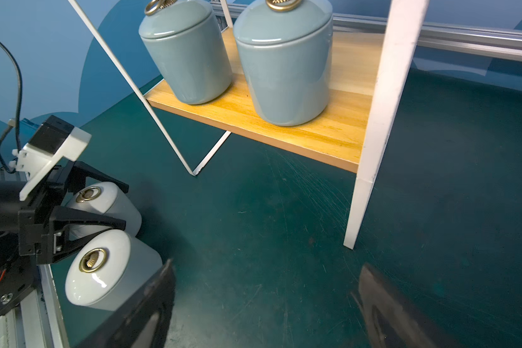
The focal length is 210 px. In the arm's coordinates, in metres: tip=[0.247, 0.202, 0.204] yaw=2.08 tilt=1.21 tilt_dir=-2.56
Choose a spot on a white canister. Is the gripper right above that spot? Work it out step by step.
White canister: at (114, 265)
Going straight down, the gripper lands at: (293, 332)
Gap right in the picture ≈ -0.190 m
Gap up in the picture ≈ 0.049 m
Picture right, in the arm's axes = (cos(yaw), sin(yaw)) = (cos(2.08), sin(2.08)) = (-0.487, 0.873)
Picture up, in the arm's axes = (-sin(yaw), cos(yaw)) = (-0.873, -0.487)
Move = gap right × picture right + gap up × picture up = -0.190 × (-0.487, 0.873) + 0.049 × (-0.873, -0.487) = (0.050, -0.190) m
New position = tip + move = (0.247, 0.202) + (0.050, -0.190) = (0.297, 0.012) m
Length of the move = √(0.050² + (-0.190)²) = 0.196 m
Lined up (within 0.02 m)? 0.196 ≥ 0.02, so no
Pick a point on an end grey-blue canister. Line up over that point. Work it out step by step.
End grey-blue canister: at (179, 31)
Going straight down, the gripper lands at: (293, 332)
Gap right in the picture ≈ -0.071 m
Gap up in the picture ≈ 0.184 m
Picture right, in the arm's axes = (cos(yaw), sin(yaw)) = (cos(2.08), sin(2.08)) = (-0.487, 0.873)
Picture up, in the arm's axes = (-sin(yaw), cos(yaw)) = (-0.873, -0.487)
Move = gap right × picture right + gap up × picture up = -0.071 × (-0.487, 0.873) + 0.184 × (-0.873, -0.487) = (-0.126, -0.152) m
New position = tip + move = (0.247, 0.202) + (-0.126, -0.152) = (0.121, 0.050) m
Length of the move = √((-0.126)² + (-0.152)²) = 0.197 m
Already lined up (within 0.02 m)? 0.197 ≥ 0.02, so no
